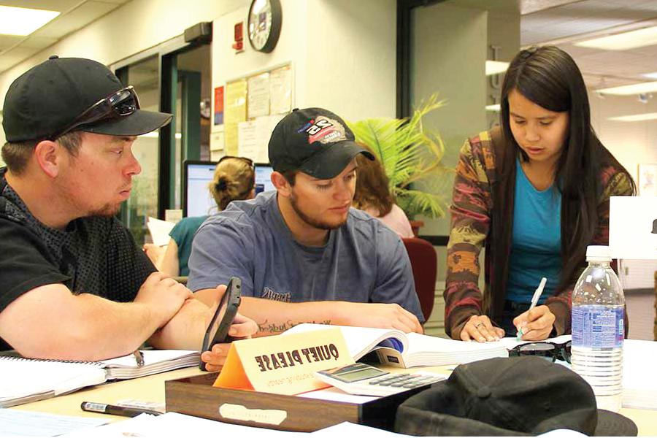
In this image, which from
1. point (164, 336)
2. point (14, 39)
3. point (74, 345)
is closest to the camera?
point (74, 345)

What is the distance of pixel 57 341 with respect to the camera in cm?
134

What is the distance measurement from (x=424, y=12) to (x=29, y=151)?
140 inches

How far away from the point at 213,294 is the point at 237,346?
0.77m

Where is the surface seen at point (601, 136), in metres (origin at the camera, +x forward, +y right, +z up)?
(3.62, 1.28, 0.39)

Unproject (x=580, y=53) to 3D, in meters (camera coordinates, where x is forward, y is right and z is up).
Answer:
(4.38, 1.43, 0.94)

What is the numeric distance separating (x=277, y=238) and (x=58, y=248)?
529mm

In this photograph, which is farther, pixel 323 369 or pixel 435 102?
pixel 435 102

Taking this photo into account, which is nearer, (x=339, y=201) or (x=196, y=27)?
(x=339, y=201)

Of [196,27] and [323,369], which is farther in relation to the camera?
[196,27]

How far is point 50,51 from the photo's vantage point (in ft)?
28.6

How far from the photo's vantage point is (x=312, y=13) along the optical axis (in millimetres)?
4461

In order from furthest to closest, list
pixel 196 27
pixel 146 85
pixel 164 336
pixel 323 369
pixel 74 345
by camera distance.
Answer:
pixel 146 85 > pixel 196 27 > pixel 164 336 > pixel 74 345 > pixel 323 369

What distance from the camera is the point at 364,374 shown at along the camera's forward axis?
1055mm

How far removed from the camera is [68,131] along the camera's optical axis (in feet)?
5.07

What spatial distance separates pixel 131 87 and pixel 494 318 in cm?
104

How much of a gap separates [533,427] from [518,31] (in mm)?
3888

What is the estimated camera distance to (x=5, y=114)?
1.58m

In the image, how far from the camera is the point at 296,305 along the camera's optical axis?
171 cm

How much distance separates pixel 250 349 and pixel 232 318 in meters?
0.21

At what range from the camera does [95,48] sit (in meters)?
7.54

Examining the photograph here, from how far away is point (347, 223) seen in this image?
201cm

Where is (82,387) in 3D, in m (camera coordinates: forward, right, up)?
(1.22, -0.39, -0.27)
